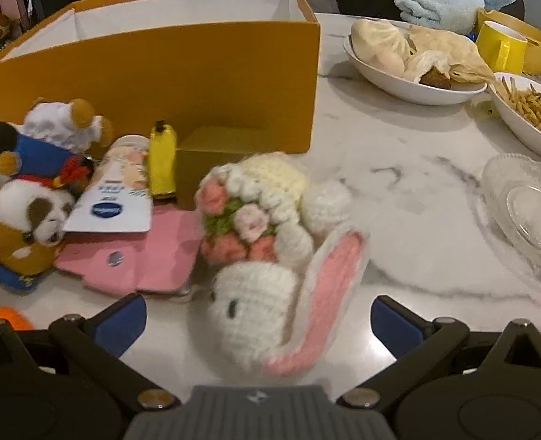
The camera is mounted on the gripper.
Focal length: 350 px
What's the distance to pixel (532, 311) from the camera position? -> 20.0 cm.
Depth to pixel (1, 348), please. -> 6.7 cm.
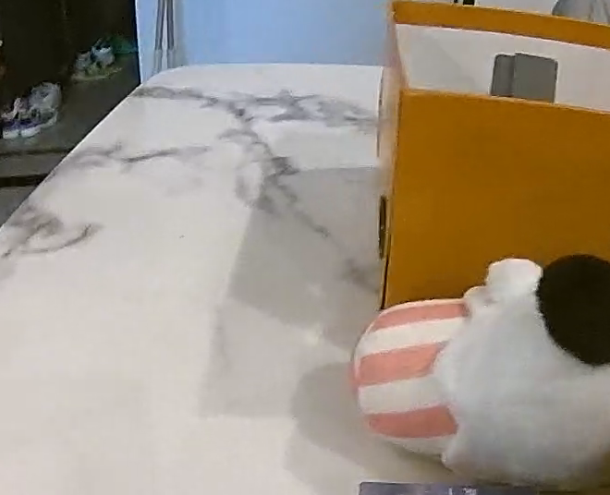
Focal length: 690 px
What's the distance to pixel (303, 250) from the camera position? -> 34.1 cm.
Depth to pixel (419, 162), please. -> 21.4 cm.
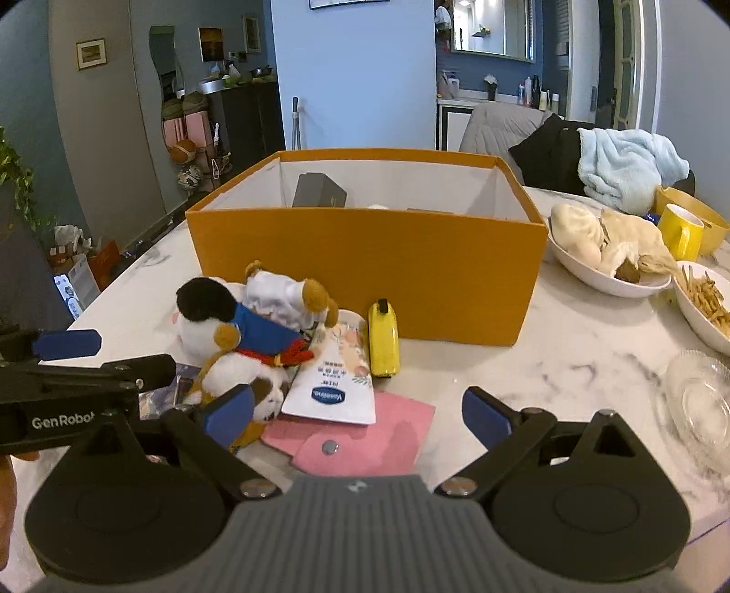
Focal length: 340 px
What's the distance to pixel (464, 257) from the camera position? -> 23.5 cm.
Depth to pixel (511, 470), please. -> 6.3 cm.
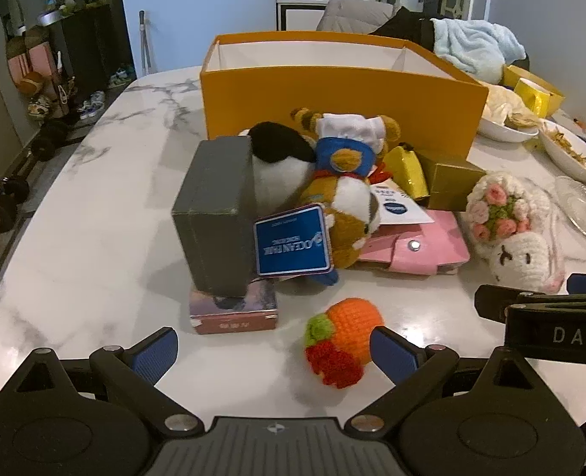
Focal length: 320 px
What's the distance to pixel (212, 375) from the camera position? -> 15.8 cm.
Depth to pixel (318, 186), please. -> 18.3 cm.
